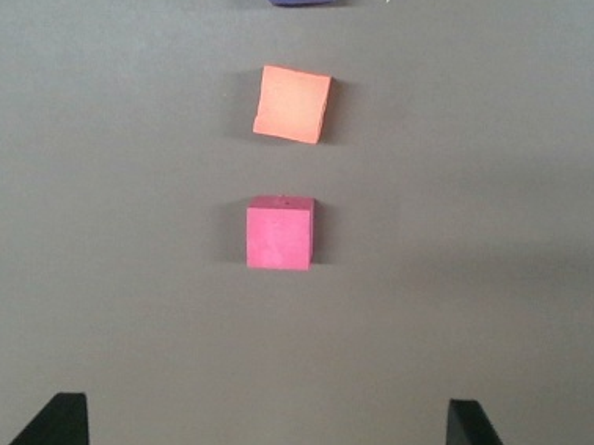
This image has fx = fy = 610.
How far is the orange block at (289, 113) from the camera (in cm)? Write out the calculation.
True span ~ 6.1 cm
Edge pixels: (285, 137), (298, 70)
Apparent span = sqrt((298 - 285)**2 + (137 - 70)**2) = 68 px
Distance from the camera = focal length * true span / apparent span = 610 * 6.1 / 68 = 54.7 cm
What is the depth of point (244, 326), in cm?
65.9
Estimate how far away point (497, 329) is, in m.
0.641
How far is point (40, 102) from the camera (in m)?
0.624
